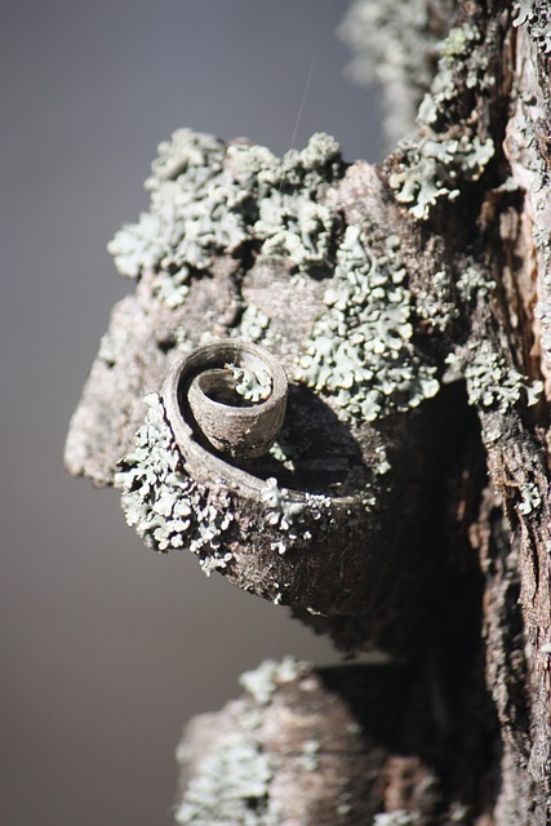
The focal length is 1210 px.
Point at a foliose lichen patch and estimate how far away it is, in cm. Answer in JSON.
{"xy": [227, 209], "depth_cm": 11.9}
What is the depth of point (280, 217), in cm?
11.7
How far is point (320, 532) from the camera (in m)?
0.11
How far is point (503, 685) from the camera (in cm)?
11.6
